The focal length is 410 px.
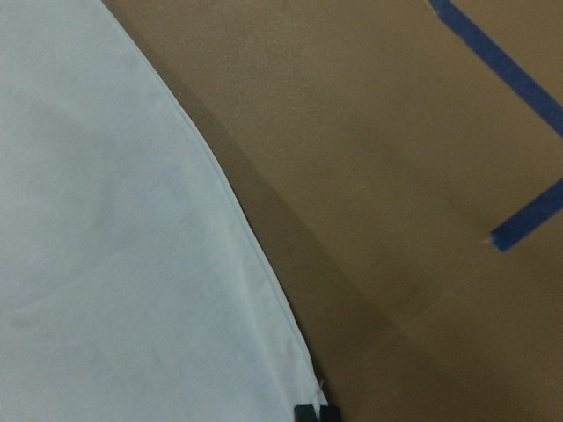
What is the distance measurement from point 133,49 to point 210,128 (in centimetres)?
7.0

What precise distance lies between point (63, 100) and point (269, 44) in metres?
0.12

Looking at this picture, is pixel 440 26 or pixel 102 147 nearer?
pixel 440 26

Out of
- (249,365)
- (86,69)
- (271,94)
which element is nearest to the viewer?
(249,365)

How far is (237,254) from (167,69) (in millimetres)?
113

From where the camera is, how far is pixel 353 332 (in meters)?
0.18

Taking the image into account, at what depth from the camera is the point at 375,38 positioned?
8.24 inches

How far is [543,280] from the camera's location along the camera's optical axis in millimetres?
174

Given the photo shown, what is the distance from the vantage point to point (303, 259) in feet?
0.64

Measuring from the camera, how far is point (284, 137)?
208 millimetres

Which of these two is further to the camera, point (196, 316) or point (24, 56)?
point (24, 56)

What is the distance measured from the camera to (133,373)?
0.652 ft

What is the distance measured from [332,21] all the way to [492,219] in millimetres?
129

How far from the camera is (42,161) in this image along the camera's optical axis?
0.757 ft

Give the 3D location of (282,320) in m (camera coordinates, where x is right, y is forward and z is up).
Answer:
(0.000, 0.187, -0.051)

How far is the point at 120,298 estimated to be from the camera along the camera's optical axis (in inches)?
8.15

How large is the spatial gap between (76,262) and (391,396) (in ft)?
0.56

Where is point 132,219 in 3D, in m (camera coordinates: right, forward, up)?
(-0.079, 0.214, -0.005)

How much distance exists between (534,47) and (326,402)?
191 millimetres

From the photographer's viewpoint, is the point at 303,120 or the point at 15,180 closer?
the point at 303,120

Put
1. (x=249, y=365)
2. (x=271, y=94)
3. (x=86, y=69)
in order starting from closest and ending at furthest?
1. (x=249, y=365)
2. (x=271, y=94)
3. (x=86, y=69)

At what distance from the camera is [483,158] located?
0.19 metres

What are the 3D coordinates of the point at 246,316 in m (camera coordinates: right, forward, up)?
(-0.017, 0.193, -0.051)
